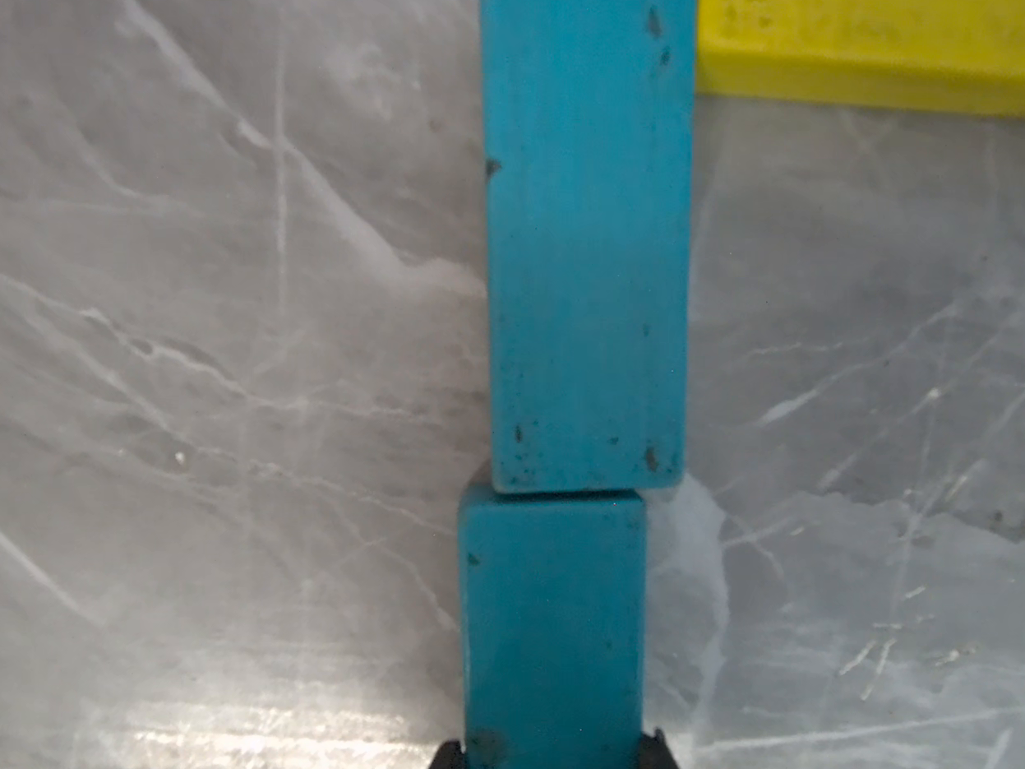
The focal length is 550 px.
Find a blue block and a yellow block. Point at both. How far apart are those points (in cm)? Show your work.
Blue block: at (553, 642), depth ~ 8.6 cm
Yellow block: at (980, 41), depth ~ 8.0 cm
Difference in the image plane ~ 10.3 cm
Depth difference = 8.6 - 8.0 = 0.6 cm
Distance = sqrt(difference in the image plane**2 + depth difference**2) = sqrt(10.3**2 + 0.6**2) = 10.3 cm
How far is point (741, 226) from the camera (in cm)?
9.5
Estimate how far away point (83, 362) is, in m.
0.089
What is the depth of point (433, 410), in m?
0.095
